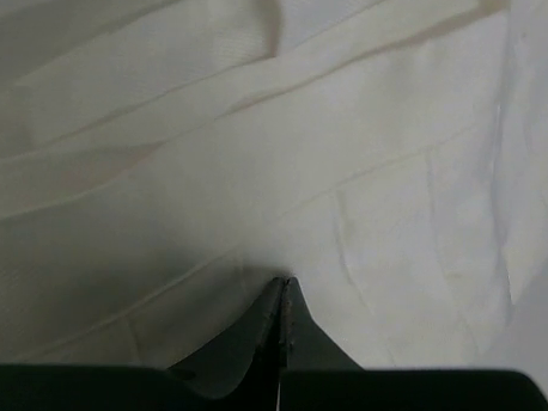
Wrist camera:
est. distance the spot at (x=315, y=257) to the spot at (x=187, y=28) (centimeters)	8.3
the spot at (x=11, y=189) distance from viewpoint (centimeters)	10.3
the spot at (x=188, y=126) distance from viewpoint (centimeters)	12.5
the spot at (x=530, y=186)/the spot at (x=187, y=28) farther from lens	spot at (x=530, y=186)
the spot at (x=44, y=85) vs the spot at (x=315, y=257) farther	spot at (x=315, y=257)
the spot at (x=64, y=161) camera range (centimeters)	10.8
